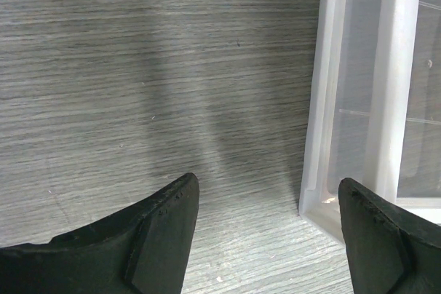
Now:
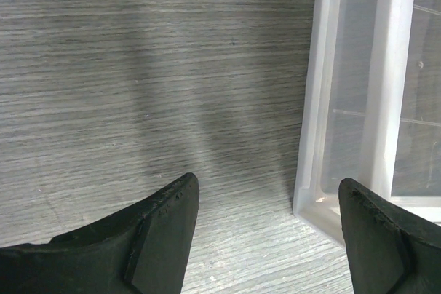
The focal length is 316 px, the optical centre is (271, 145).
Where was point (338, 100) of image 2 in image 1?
[344, 100]
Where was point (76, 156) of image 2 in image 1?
[85, 157]
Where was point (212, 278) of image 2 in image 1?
[218, 279]
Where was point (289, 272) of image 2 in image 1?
[297, 274]
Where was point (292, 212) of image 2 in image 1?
[299, 213]
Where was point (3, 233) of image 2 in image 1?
[15, 233]
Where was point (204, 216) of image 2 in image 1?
[210, 217]
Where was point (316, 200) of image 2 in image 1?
[323, 201]
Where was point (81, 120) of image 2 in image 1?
[89, 122]
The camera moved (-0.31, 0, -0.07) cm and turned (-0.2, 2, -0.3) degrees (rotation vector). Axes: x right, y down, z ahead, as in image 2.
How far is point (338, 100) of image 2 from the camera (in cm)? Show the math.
In image 1: (344, 100)
Lens distortion: small
Without the rotation = (344, 100) rotated by (0.2, -2, 0.3) degrees = (333, 100)
Disparity in x = 333 - 338 = -5 px, too small to triangulate
Depth by eye: about 21.2 cm
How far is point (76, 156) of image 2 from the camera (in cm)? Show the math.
In image 1: (85, 157)
Lens distortion: small
Without the rotation = (85, 157) rotated by (0.2, -2, 0.3) degrees = (70, 155)
Disparity in x = 70 - 76 = -6 px, too small to triangulate
Depth by eye: about 16.5 cm
